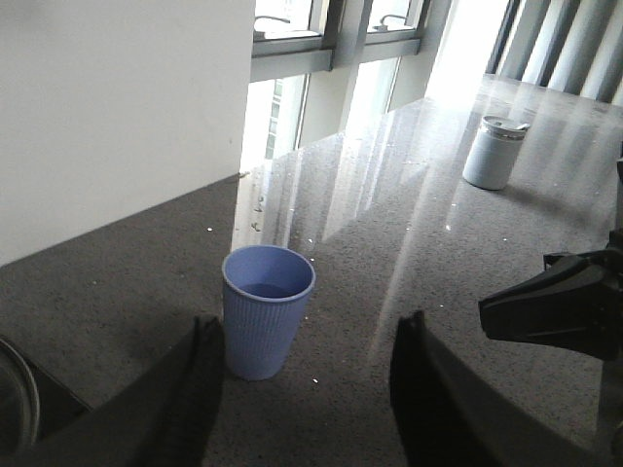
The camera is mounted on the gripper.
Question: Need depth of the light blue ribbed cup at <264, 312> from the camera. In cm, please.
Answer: 39.2

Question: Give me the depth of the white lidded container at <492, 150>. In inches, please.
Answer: 36.7

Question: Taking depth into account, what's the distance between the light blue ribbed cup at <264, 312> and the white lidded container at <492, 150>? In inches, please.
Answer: 27.4

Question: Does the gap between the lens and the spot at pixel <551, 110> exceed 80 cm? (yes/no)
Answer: yes

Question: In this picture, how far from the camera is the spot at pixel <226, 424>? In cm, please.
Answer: 40.2

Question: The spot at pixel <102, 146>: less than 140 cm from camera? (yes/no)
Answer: yes

